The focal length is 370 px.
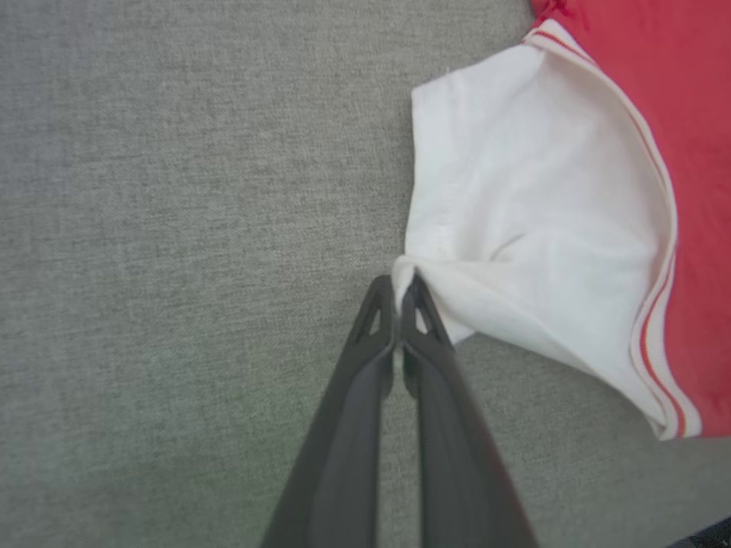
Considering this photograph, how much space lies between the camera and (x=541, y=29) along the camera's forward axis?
0.130m

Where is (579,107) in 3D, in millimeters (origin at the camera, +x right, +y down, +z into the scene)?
(82, -64, 134)

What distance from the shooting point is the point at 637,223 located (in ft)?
0.447

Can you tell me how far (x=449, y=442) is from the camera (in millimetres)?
63

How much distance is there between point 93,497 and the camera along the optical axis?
10.8 cm

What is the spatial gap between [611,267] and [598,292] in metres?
0.011

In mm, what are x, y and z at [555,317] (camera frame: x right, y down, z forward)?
(65, 15, 125)

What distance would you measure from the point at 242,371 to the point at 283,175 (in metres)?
0.063

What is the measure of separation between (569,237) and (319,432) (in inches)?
4.35

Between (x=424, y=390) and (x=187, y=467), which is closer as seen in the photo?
(x=424, y=390)

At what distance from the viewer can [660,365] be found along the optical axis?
0.134 metres

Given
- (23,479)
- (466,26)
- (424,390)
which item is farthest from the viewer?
(466,26)

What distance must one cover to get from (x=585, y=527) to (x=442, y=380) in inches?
4.80

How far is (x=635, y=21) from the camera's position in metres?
0.146

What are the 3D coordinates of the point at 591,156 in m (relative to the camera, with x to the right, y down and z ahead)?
(0.086, -0.045, 0.135)

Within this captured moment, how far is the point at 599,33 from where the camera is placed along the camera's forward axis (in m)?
0.139

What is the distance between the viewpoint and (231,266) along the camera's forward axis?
117 mm

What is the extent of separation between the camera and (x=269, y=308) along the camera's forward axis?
11.8 centimetres

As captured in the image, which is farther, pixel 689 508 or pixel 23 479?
pixel 689 508

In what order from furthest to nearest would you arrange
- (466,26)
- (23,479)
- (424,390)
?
(466,26) > (23,479) > (424,390)

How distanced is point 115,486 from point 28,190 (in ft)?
0.296

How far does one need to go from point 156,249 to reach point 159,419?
0.166 ft

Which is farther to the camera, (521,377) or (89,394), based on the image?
(521,377)
